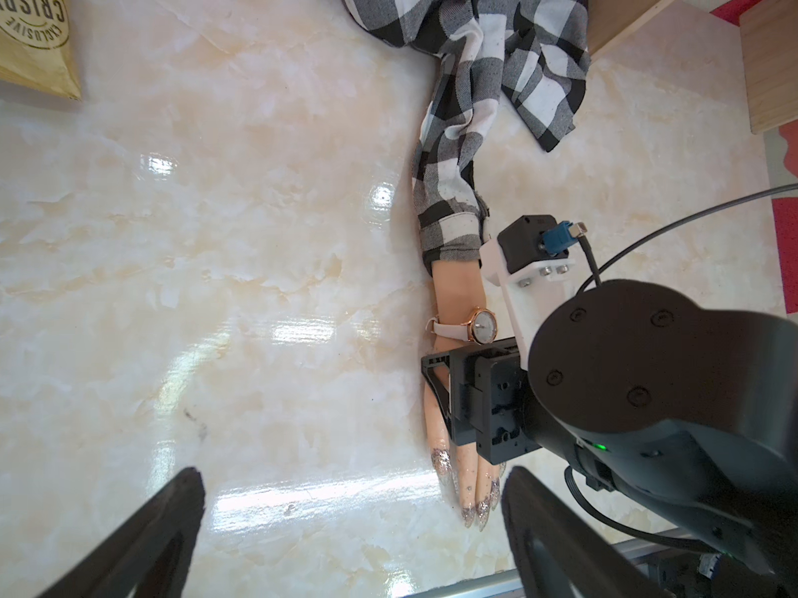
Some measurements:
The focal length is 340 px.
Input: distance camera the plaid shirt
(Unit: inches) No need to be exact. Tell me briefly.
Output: Depth: 14 inches.
